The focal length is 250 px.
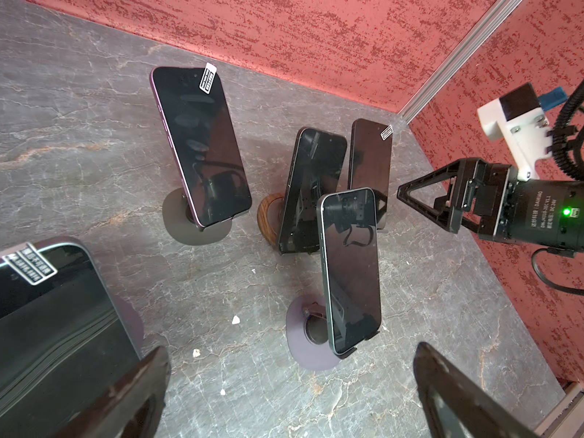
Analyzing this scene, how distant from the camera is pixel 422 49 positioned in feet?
2.073

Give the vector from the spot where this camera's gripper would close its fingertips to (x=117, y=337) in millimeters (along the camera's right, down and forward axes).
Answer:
(-118, 25, 73)

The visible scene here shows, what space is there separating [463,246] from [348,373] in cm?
42.4

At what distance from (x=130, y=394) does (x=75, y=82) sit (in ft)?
1.387

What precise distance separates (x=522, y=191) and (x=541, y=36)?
0.573m

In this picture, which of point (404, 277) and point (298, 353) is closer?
point (298, 353)

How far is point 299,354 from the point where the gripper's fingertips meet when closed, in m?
0.219

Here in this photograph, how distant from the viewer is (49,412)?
0.152 meters

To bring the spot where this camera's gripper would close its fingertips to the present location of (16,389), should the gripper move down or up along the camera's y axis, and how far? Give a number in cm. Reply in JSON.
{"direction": "down", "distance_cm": 3.5}

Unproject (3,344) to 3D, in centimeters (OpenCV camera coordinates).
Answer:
(-14.0, 5.7, 12.0)

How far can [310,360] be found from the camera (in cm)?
29.1

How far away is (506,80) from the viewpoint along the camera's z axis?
1.927 ft

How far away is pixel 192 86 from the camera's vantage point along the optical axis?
0.794ft

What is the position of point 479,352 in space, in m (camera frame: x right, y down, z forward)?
(0.316, 0.211, 0.418)

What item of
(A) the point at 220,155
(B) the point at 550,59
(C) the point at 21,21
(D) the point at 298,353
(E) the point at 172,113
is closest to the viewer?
(E) the point at 172,113

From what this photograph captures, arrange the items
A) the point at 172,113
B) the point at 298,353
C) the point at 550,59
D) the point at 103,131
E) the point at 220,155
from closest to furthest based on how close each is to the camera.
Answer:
the point at 172,113, the point at 220,155, the point at 298,353, the point at 103,131, the point at 550,59

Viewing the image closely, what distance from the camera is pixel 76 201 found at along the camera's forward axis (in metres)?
0.265

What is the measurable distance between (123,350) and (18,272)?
90mm

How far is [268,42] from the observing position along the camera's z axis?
1.715ft

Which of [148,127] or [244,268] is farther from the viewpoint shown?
[148,127]

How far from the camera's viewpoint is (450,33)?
0.617 m

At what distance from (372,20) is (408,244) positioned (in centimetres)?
46.0

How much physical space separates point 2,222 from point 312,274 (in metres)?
0.331

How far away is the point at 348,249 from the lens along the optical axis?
236 mm

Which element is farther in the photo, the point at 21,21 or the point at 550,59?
the point at 550,59

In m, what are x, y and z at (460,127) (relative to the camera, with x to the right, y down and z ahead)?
(0.464, -0.236, 0.677)

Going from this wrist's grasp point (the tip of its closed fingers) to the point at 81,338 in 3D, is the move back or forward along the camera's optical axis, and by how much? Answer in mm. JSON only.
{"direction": "forward", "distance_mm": 54}
